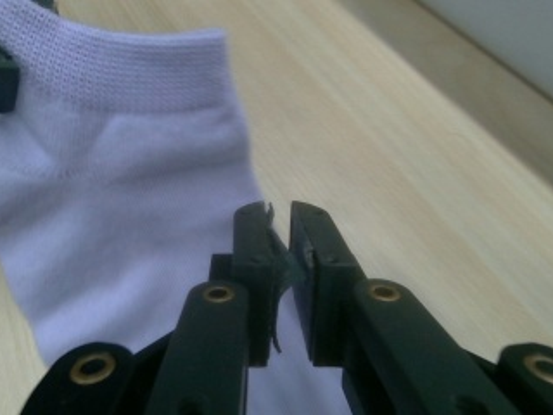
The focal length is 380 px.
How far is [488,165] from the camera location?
152 millimetres

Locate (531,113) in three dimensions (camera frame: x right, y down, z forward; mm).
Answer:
(104, -39, 162)

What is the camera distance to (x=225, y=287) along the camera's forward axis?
0.223ft

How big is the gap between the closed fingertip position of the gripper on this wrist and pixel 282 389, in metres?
0.050

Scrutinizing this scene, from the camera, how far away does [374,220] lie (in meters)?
0.142

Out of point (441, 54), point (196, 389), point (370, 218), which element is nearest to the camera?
point (196, 389)

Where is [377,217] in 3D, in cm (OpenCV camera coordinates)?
(3.7, 0.3, 14.3)

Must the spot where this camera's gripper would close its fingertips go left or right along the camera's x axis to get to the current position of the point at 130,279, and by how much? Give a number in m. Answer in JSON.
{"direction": "left", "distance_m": 0.040}

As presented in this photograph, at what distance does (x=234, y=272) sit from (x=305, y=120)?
10.7cm

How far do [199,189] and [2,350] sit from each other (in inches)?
3.65

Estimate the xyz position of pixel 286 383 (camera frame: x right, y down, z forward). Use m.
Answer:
(0.003, 0.055, 0.117)

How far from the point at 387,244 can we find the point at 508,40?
102 mm

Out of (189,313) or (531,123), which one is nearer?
(189,313)

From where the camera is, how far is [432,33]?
18.4cm

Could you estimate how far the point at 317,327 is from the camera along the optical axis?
0.075 meters

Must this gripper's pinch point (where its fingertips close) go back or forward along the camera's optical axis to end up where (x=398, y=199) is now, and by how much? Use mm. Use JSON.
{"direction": "forward", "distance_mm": 33}

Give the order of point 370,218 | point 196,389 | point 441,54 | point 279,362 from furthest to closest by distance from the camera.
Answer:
point 441,54
point 370,218
point 279,362
point 196,389

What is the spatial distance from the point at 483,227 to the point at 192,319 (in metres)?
0.119

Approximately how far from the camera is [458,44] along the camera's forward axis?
0.181 meters

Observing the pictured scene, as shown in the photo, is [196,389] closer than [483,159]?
Yes

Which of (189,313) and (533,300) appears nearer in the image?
(189,313)

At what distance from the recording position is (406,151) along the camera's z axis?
15.6cm

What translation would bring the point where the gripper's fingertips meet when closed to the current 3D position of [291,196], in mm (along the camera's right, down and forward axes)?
(7, -11, 35)

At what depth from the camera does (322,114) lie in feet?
0.541

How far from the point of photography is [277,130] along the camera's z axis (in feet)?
0.530

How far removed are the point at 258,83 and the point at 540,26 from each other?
4.31 inches

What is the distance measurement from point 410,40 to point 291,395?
0.535ft
